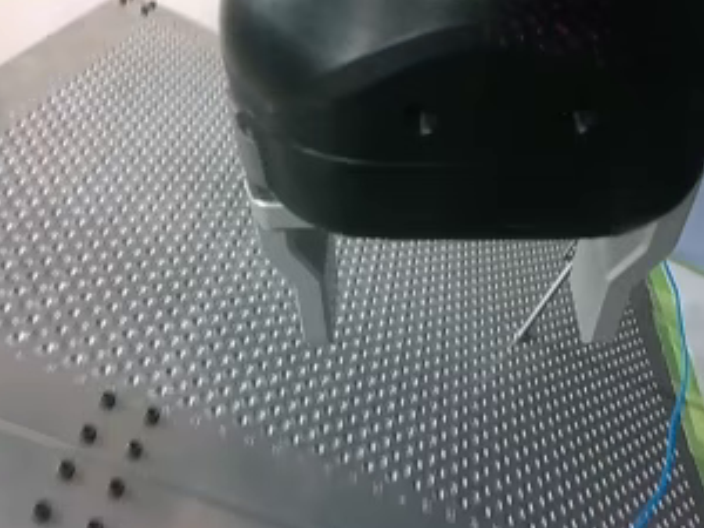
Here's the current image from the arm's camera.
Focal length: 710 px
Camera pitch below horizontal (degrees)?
Approximately 33°
